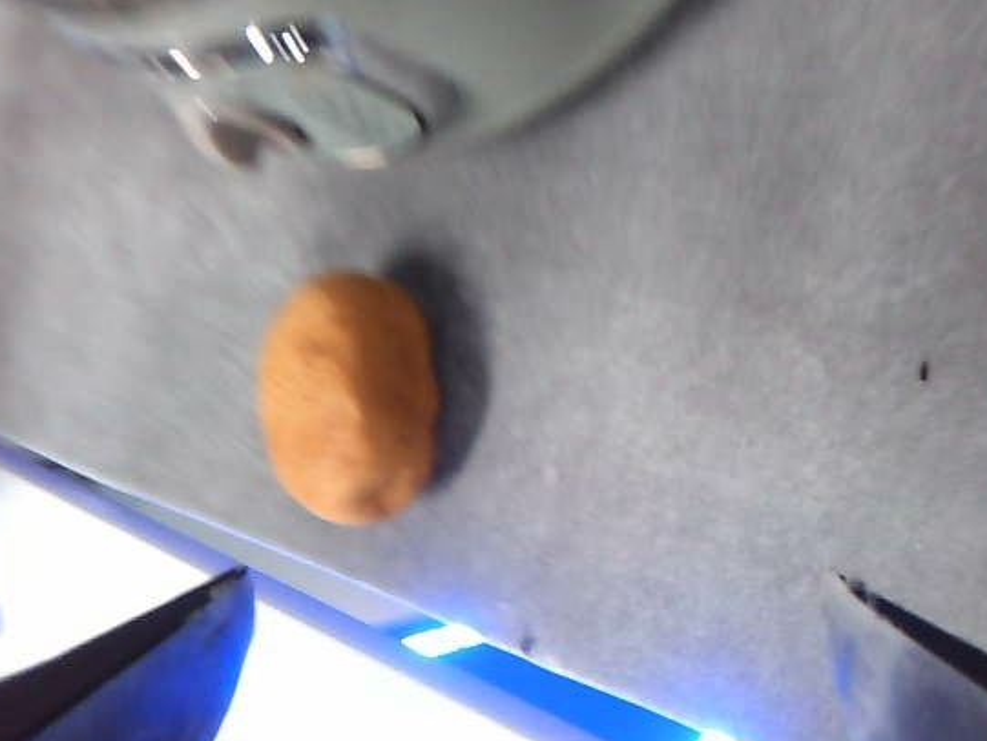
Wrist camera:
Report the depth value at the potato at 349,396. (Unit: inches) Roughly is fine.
around 11 in
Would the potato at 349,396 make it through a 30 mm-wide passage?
no
